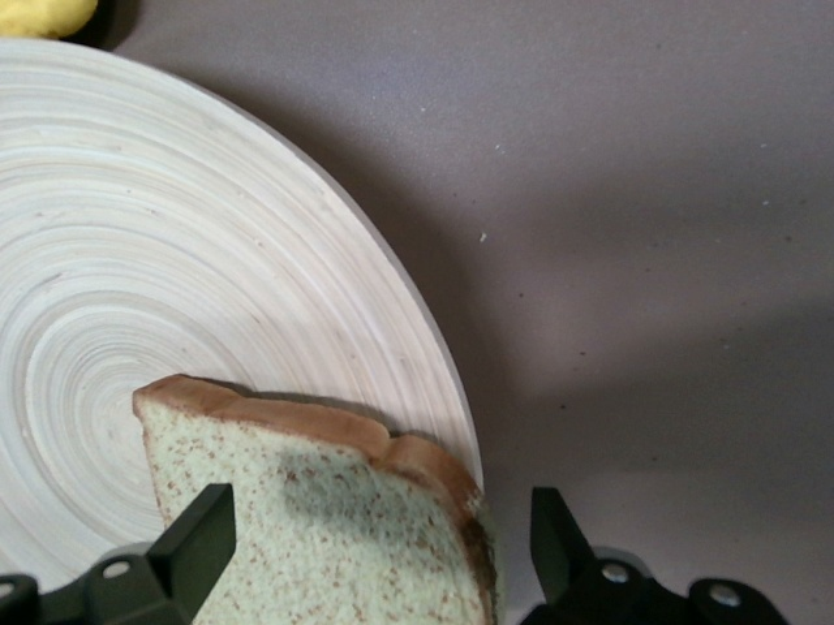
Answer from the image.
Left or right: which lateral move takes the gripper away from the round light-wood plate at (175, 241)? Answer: Right
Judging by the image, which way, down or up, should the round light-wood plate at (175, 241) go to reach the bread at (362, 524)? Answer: Down
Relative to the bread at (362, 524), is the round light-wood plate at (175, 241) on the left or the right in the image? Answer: Left
